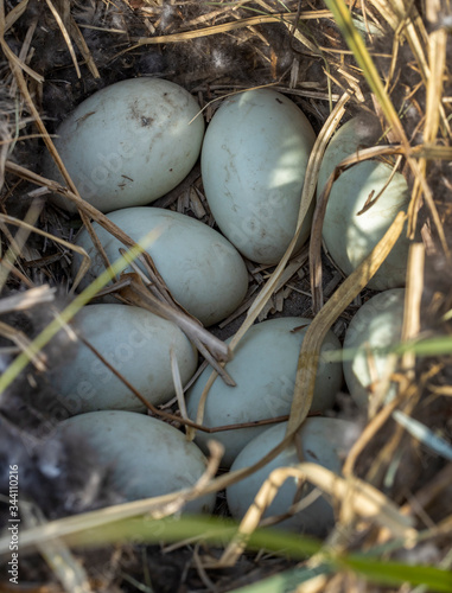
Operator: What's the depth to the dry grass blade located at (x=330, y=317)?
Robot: 29.2 cm
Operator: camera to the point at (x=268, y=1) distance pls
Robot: 31.5 cm
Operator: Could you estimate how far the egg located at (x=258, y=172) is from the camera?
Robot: 31.1 cm
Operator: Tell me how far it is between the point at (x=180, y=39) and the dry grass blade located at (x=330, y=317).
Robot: 11.1 cm
